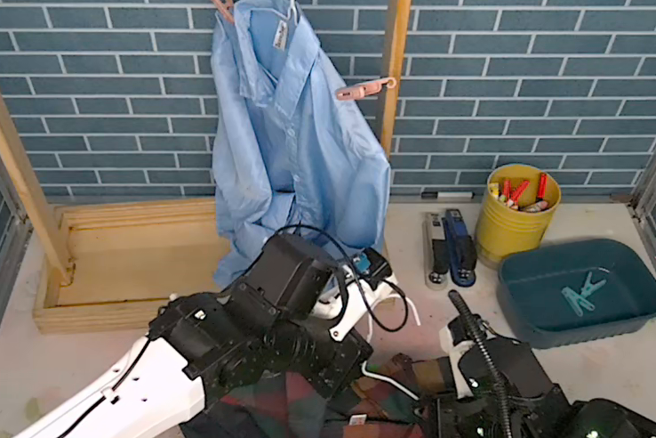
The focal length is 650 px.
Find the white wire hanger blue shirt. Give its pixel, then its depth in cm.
(294, 14), 77.8 cm
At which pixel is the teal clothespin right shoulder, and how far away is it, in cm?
(580, 302), 107.7 cm
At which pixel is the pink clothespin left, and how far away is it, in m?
(225, 2), 0.910 m
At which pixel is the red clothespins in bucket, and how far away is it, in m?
(505, 190), 1.071 m
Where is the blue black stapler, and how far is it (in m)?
(461, 247), 1.109 m
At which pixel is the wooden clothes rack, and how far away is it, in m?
(106, 263), 1.136 m
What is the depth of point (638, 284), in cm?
107.5
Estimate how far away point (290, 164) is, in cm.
95.2
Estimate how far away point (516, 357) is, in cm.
58.0
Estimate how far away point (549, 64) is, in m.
1.051
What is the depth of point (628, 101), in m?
1.111
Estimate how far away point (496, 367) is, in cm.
58.0
